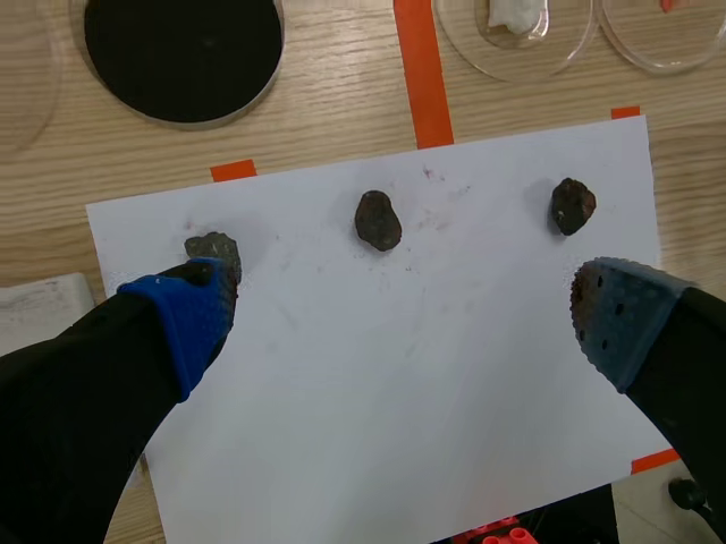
(1) In this image, is pixel <591, 66> over 400 mm away from the camera? Yes or no?
Solution: no
(2) Let me know the depth of pixel <67, 320>. (in mm) Roughly is fine.
Solution: 189 mm
(3) Which is the far one, pixel <658, 321> or pixel <413, 417>?
Solution: pixel <413, 417>
(4) Can you tell how far pixel <627, 116> is from the camera in mm? Roughly is fine.
Solution: 251 mm
(5) From the camera's point of view, is pixel <363, 383> more than 120 mm away? Yes or no?
Solution: yes
